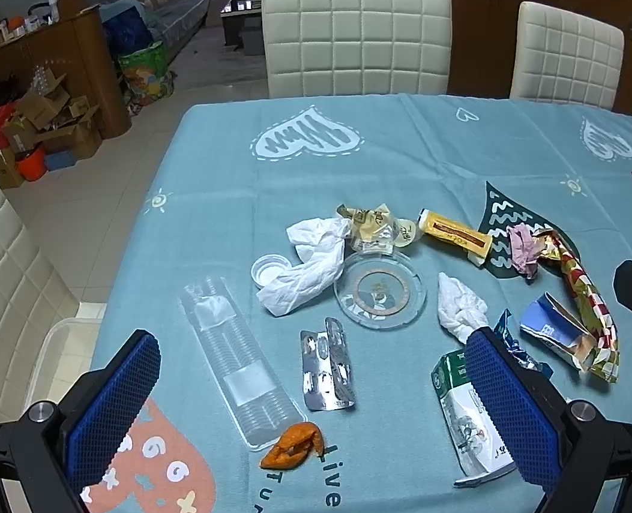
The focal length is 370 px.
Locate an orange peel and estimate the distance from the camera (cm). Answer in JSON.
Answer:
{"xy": [293, 446], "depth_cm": 24.7}

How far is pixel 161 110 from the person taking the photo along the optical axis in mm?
2259

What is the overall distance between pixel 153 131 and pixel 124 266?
79.90 inches

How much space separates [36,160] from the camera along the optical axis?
5.838ft

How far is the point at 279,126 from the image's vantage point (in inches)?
21.99

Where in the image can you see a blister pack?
(327,366)

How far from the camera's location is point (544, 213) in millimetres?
418

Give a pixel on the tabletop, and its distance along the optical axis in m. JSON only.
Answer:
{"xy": [373, 135], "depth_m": 0.532}

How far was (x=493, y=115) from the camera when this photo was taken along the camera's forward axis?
1.913 ft

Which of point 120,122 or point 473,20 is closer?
point 473,20

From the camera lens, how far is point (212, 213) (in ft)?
1.419

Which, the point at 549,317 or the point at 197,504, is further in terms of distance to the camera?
the point at 549,317

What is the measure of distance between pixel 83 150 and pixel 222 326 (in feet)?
7.136

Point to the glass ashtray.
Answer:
(379,291)

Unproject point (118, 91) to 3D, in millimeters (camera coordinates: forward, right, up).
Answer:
(1966, -1276, 1045)

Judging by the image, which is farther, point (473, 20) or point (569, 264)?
point (473, 20)

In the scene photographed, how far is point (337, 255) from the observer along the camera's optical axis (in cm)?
34.5

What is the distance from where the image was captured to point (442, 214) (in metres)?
0.420

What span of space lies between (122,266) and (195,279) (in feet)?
0.322

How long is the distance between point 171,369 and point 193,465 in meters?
0.091

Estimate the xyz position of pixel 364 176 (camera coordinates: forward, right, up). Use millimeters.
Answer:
(469, 62, 104)
